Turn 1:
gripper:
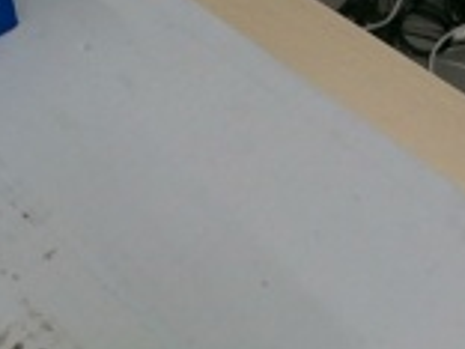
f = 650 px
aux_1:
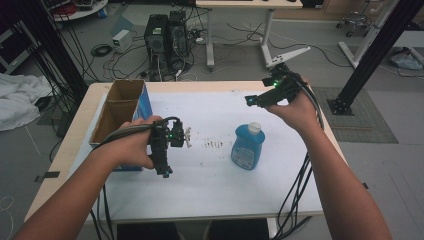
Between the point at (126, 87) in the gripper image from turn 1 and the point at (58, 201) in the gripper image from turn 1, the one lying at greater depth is the point at (126, 87) in the gripper image from turn 1.
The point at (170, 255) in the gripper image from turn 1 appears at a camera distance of 367 mm.
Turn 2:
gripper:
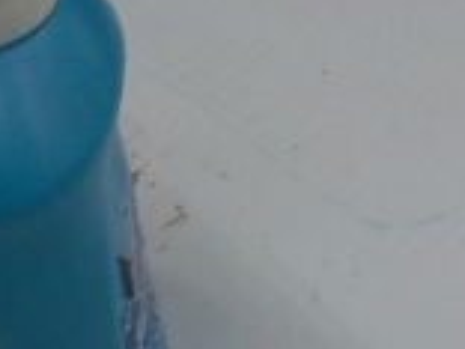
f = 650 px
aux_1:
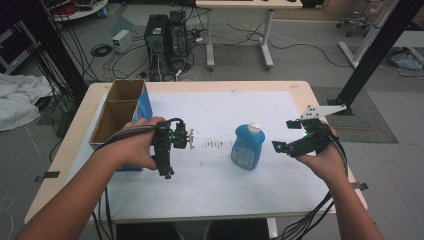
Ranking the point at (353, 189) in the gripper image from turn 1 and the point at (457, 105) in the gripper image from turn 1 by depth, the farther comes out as the point at (457, 105) in the gripper image from turn 1.
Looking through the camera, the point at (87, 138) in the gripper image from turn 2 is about 126 mm away.
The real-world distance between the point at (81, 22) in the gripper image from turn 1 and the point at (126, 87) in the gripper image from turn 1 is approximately 77 mm.
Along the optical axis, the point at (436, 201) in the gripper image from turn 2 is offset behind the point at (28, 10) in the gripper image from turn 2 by 199 mm.
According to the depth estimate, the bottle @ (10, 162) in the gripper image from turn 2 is 117 mm from the camera.
